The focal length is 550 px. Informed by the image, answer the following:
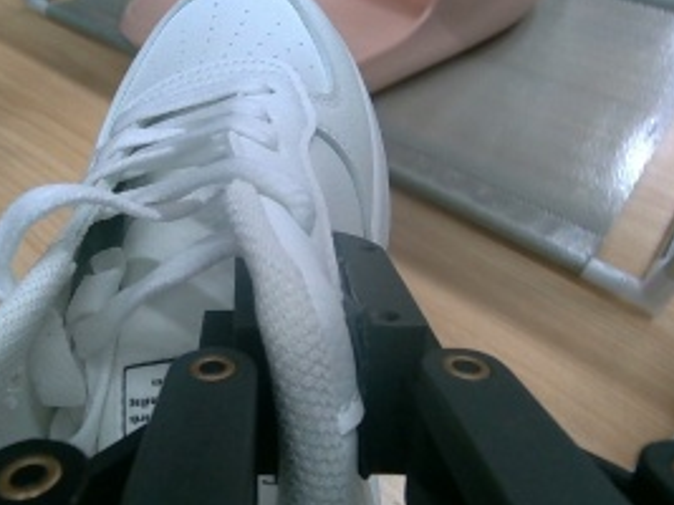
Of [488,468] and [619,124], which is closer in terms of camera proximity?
[488,468]

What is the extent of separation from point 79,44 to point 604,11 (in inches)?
14.93

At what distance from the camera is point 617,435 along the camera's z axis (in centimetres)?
23.9

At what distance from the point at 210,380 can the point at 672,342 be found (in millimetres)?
257

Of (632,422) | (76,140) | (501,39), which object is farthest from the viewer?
(501,39)

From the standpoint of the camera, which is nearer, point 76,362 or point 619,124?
point 76,362

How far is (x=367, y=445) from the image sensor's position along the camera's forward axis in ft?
0.263

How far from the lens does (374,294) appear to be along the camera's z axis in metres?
0.087

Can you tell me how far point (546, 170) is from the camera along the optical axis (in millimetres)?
321

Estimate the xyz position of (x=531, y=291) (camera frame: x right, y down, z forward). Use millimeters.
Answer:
(91, 19, 277)

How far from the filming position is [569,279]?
28.2 cm

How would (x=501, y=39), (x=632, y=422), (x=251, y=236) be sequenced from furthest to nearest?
(x=501, y=39), (x=632, y=422), (x=251, y=236)

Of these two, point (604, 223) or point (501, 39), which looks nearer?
point (604, 223)

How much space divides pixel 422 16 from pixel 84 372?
0.305 m

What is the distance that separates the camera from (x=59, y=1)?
41.9 centimetres

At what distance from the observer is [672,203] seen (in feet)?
1.029

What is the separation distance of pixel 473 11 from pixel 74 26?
0.954 ft

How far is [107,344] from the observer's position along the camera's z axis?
0.351ft

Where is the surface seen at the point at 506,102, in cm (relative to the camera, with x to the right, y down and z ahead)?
(10.2, -9.2, 35.3)

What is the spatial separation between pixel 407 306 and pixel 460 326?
0.188 metres

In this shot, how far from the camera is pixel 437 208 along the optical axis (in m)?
0.305

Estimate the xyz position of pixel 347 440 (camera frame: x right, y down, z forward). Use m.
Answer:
(0.001, 0.026, 0.076)

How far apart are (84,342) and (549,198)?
0.865 ft
